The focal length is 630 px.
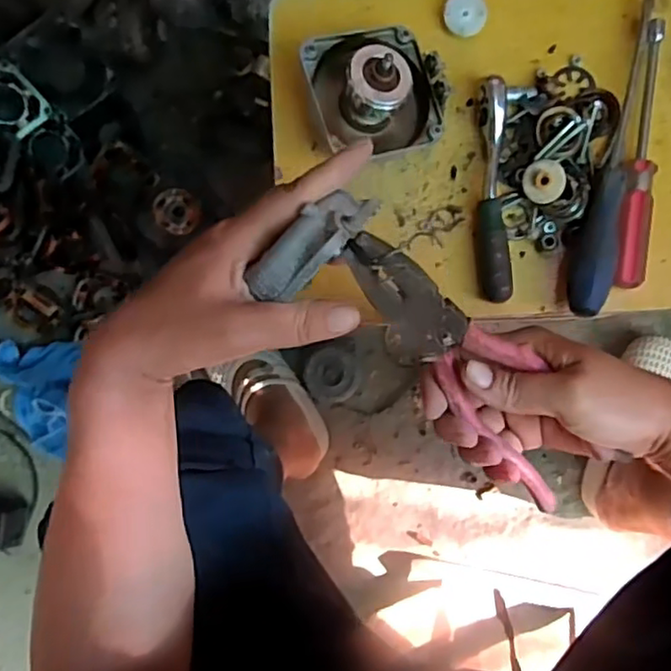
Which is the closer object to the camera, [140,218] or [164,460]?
[164,460]

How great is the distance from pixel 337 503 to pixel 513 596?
0.881ft

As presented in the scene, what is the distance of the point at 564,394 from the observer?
30.8 centimetres

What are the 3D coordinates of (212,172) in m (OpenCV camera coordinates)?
(-0.184, -0.247, 0.999)

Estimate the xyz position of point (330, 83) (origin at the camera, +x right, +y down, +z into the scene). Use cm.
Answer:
(-0.2, -16.8, 43.4)

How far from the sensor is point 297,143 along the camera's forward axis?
0.47 m

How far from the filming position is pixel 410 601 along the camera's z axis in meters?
0.84

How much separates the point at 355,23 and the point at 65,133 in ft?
1.98

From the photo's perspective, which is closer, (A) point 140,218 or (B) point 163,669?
(B) point 163,669

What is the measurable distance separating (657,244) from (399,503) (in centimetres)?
54.8

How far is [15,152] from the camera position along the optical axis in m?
0.84

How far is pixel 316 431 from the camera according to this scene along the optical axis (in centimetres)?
87.9

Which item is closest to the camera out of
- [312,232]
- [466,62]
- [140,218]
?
[312,232]

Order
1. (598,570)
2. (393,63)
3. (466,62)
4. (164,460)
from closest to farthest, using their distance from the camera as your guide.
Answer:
1. (164,460)
2. (393,63)
3. (466,62)
4. (598,570)

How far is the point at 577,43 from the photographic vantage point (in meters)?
0.43

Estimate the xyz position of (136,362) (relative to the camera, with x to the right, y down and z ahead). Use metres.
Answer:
(-0.098, 0.014, 0.325)

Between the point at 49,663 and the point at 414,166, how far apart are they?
1.240 ft

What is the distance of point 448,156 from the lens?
1.470ft

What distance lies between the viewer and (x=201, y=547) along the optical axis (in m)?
0.42

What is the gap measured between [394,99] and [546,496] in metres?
0.27

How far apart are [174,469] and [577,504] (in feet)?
2.06

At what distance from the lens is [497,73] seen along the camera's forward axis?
44.0 cm

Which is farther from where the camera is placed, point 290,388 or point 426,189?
point 290,388
